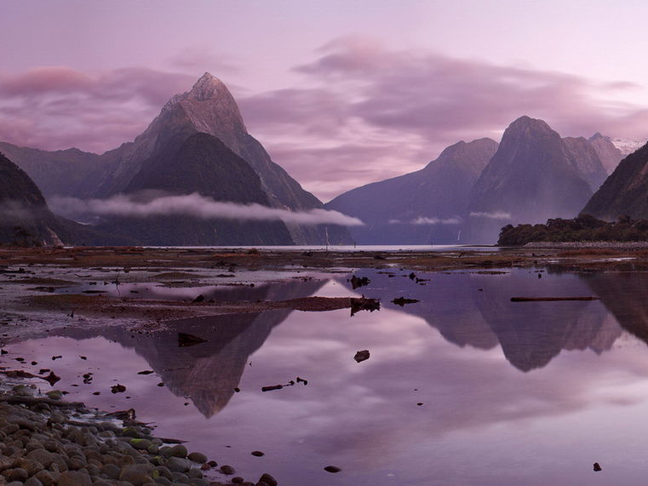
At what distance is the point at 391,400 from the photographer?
50.7 feet

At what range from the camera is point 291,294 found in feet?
151

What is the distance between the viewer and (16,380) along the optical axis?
54.7ft

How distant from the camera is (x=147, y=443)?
37.2 ft

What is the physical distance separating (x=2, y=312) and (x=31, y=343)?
34.4 feet

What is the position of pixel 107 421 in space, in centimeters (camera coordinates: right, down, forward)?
(-463, 383, 1294)

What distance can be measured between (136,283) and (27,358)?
37.1 metres

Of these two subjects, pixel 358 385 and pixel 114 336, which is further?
pixel 114 336

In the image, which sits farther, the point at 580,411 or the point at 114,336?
the point at 114,336

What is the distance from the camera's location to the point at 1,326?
2723cm

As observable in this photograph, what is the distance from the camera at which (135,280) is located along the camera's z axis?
200 ft

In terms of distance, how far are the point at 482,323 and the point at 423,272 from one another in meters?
48.6

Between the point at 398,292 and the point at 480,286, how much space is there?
347 inches

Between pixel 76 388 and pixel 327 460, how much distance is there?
8367 millimetres

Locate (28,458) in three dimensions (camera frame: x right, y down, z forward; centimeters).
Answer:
(-429, 313, 875)

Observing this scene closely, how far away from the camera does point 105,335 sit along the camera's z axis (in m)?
25.4

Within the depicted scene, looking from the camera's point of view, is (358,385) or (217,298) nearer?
(358,385)

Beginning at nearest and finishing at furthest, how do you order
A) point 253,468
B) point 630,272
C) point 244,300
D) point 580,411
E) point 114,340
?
1. point 253,468
2. point 580,411
3. point 114,340
4. point 244,300
5. point 630,272

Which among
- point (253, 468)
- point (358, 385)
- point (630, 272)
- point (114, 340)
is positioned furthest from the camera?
point (630, 272)

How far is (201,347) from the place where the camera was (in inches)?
883

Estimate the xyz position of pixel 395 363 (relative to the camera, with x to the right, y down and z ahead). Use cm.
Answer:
(240, 403, 2050)

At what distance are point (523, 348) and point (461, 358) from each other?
116 inches

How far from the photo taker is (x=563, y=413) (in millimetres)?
14186
